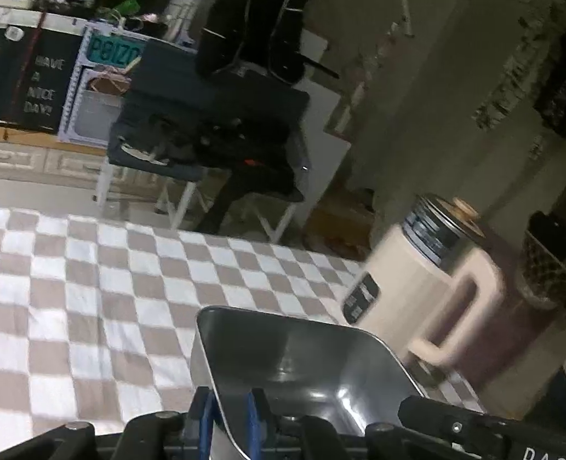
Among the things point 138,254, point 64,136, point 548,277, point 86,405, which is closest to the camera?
point 86,405

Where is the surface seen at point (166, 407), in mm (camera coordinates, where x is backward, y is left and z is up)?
(-316, 99, -151)

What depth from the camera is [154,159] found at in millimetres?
1561

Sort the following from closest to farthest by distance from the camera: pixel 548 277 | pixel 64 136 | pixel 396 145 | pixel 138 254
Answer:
1. pixel 138 254
2. pixel 548 277
3. pixel 64 136
4. pixel 396 145

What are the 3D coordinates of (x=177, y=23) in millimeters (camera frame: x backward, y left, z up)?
(-1712, 456, 992)

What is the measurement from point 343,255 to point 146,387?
2404 mm

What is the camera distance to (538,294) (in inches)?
61.06

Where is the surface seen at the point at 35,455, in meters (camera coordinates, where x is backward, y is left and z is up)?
(-0.067, 0.053, -0.047)

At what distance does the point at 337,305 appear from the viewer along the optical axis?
0.601 metres

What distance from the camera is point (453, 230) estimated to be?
0.463m

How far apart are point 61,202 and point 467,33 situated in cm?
273.9

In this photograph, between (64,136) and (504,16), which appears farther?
(504,16)

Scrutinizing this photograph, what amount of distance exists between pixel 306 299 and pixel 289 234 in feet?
6.044

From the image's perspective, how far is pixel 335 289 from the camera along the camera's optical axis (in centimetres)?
63.8

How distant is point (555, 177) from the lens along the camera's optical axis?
199.0 cm

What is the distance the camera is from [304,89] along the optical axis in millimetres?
2115

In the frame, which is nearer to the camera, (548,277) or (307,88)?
(548,277)

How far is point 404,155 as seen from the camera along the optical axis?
286.1cm

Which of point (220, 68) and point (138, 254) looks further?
point (220, 68)

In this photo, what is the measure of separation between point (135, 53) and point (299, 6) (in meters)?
0.798

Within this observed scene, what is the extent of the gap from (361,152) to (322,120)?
0.667 m

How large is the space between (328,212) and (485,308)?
2280 millimetres

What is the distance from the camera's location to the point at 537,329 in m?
1.808
